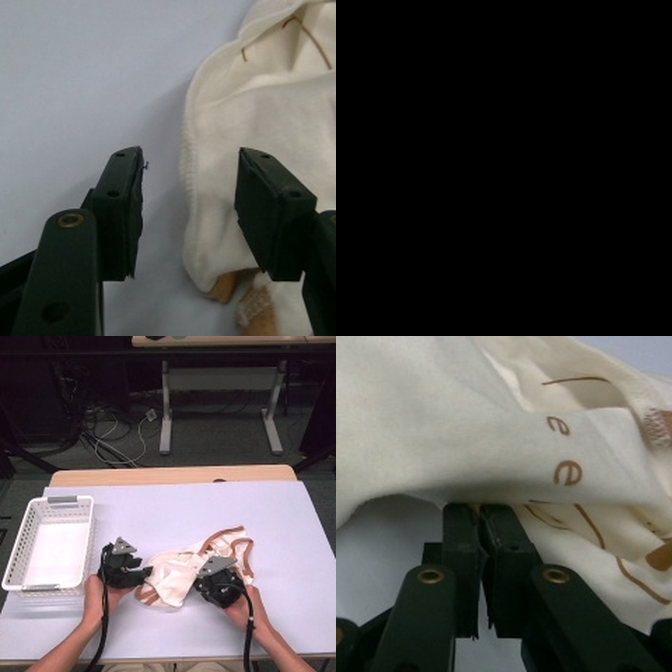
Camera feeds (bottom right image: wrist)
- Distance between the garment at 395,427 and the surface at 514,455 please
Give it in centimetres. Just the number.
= 3.2
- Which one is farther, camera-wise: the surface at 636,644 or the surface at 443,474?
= surface at 443,474
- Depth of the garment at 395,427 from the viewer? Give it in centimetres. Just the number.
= 8.1
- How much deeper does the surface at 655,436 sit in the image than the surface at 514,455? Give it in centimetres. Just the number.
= 4.7
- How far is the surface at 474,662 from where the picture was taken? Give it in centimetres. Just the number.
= 10.3
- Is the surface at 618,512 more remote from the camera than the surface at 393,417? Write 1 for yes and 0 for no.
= 1
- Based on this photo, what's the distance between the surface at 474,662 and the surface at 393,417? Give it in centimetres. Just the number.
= 8.0
